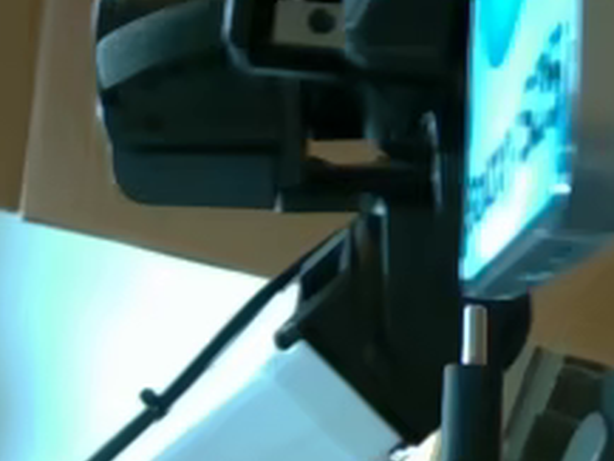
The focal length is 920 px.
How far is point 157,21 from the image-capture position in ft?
0.895

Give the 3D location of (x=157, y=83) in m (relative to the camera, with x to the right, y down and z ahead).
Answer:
(-0.041, -0.042, 0.273)

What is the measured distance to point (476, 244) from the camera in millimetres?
115

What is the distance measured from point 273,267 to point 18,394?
2148 millimetres

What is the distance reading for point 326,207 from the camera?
0.289 metres

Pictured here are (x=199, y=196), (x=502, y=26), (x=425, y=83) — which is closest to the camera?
(x=502, y=26)

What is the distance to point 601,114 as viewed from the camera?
0.219ft

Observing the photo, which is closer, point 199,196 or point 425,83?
point 425,83

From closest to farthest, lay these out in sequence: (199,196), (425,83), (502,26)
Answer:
(502,26) < (425,83) < (199,196)

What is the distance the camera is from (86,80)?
88.5 cm

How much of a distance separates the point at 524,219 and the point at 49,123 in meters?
0.869

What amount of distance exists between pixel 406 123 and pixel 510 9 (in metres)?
0.149

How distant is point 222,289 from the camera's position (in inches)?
104.68

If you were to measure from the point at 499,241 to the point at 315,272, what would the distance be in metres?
0.214

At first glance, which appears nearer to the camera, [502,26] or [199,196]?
[502,26]

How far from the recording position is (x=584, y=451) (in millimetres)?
1466

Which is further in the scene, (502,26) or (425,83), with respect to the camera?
(425,83)

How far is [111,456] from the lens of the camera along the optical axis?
32.7 cm

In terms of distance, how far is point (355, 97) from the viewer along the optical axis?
27.2 centimetres

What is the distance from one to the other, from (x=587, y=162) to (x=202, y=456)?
0.823 feet

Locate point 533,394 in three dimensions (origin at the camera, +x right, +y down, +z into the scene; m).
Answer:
(0.620, 0.446, 2.445)

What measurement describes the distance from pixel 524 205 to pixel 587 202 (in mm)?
11

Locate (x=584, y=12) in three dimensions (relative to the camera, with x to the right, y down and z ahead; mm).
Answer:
(21, -17, 67)
